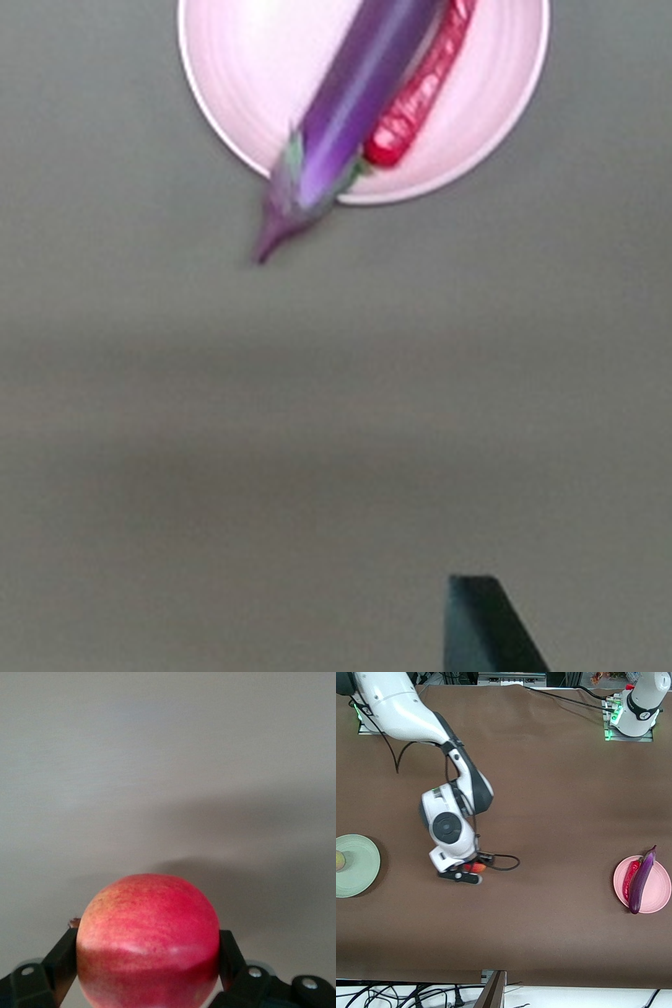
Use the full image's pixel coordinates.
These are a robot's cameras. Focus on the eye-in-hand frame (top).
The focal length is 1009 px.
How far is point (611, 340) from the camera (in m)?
0.566
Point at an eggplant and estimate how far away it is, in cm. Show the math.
Location: (380, 35)
Opposite edges: (348, 28), (416, 60)
Size in the image = sqrt((416 - 348)^2 + (60 - 28)^2) = 75 px
Real size: about 3.8 cm
Distance = focal length * real size / size in the image = 1009 * 3.8 / 75 = 51.1 cm
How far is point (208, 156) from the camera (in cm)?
57.2
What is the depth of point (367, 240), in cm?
57.0
